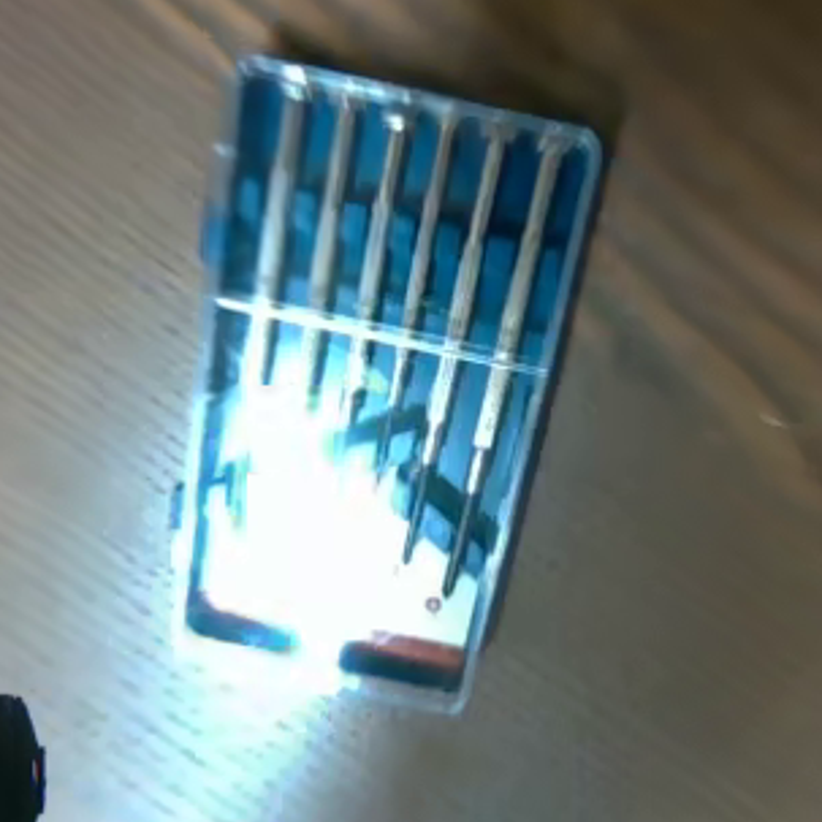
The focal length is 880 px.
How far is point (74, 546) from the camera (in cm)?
21.5
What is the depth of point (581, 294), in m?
0.183
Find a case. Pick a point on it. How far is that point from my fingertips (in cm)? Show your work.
Where the fingertips would meet: pixel (461, 751), depth ≈ 9.5 cm
Case: pixel (383, 383), depth ≈ 18.8 cm
Ahead = object depth − fingertip depth = 18.8 − 9.5 = 9.3 cm
Right of the fingertips ≈ -1.7 cm
Down from the fingertips ≈ -4.6 cm
Total distance = √(ahead² + right² + down²) = √(9.3² + (-1.7)² + (-4.6)²) = 10.5 cm
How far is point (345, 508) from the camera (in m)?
0.200
